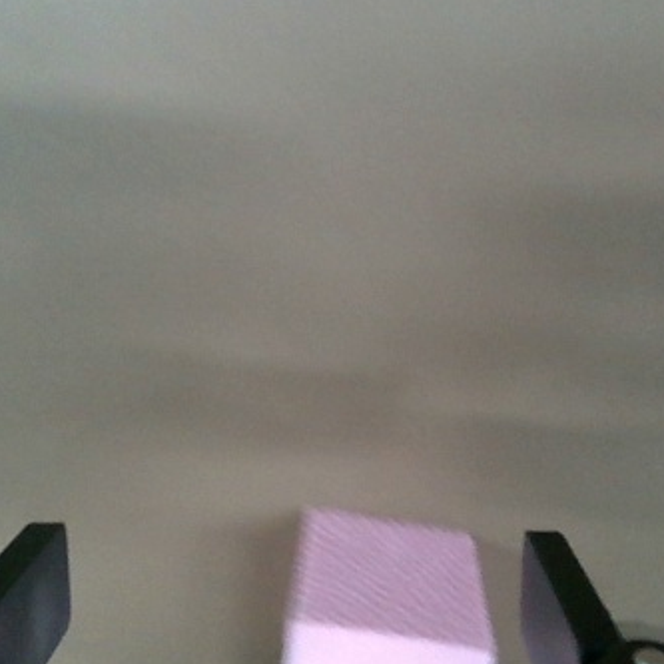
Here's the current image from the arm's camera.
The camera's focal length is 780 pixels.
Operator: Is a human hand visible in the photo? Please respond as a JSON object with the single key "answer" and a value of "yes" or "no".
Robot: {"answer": "no"}
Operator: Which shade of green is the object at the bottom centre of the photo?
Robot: The object at the bottom centre is pink, not green.
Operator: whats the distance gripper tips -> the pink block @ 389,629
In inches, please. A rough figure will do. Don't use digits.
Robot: three inches
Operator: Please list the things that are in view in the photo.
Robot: Pink block, two dark gripper fingers, plain surface
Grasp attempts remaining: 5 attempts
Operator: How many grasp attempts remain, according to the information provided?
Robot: 5 attempts
